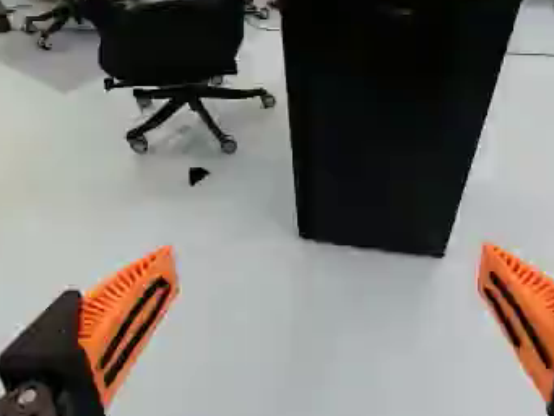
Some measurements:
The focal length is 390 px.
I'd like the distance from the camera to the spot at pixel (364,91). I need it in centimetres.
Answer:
82.3 centimetres or so.
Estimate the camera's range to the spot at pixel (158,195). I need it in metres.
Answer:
About 1.467 metres.
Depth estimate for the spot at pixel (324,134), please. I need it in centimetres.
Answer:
Close to 93.5 centimetres.
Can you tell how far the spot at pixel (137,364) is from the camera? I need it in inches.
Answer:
That's 41.1 inches.
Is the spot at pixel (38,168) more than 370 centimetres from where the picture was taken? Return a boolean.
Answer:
False
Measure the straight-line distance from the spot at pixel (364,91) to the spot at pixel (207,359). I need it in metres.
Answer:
Best guess: 0.756 metres.
